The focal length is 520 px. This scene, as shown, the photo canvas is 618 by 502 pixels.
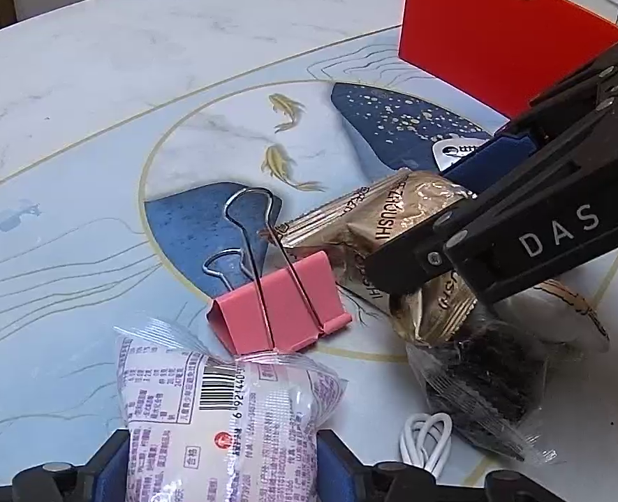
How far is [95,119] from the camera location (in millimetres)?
329

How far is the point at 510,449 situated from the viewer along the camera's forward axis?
17.7cm

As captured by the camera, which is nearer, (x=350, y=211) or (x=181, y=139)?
(x=350, y=211)

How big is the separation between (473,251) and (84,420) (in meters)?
0.148

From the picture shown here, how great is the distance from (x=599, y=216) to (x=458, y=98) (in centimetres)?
31.2

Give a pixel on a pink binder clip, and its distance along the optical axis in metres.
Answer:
(285,305), 0.202 metres

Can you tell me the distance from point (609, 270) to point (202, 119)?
0.877 ft

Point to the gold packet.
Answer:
[396, 216]

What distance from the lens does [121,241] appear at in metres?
0.246

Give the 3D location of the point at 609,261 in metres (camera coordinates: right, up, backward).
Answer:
(0.180, -0.001, -0.275)

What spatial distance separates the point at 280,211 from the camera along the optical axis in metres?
0.271

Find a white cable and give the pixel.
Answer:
(429,440)

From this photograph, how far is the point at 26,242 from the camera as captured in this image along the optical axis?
241 mm

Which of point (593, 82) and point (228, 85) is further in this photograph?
point (228, 85)

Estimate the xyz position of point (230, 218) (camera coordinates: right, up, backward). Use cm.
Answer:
(-3.9, 1.7, -26.3)

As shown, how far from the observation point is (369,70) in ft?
1.345

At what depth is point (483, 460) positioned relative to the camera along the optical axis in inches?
7.10

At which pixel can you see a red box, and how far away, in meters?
[495, 33], 0.353 meters

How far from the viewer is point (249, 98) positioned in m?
0.358

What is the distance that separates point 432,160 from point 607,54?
0.151 metres

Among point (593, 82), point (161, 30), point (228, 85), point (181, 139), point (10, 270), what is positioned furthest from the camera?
point (161, 30)
